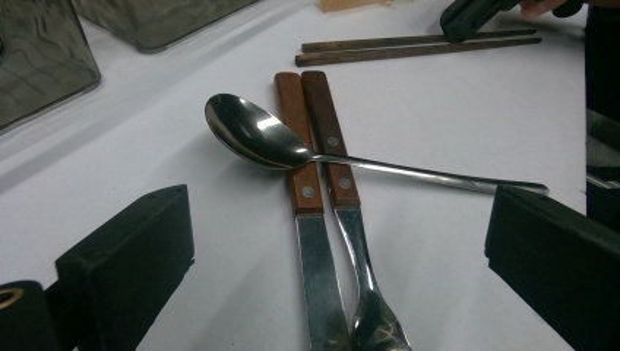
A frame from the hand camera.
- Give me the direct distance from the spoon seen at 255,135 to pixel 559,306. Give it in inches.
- ~4.5 inches
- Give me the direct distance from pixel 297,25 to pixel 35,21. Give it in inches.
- ~6.6 inches
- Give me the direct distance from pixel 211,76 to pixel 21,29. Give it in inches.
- ~3.5 inches
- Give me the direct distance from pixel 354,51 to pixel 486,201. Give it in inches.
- ~5.5 inches
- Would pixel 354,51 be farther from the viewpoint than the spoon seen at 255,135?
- Yep
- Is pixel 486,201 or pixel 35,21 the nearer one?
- Pixel 35,21
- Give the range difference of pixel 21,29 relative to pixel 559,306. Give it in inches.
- ~2.5 inches
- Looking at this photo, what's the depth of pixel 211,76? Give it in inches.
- ~7.8 inches
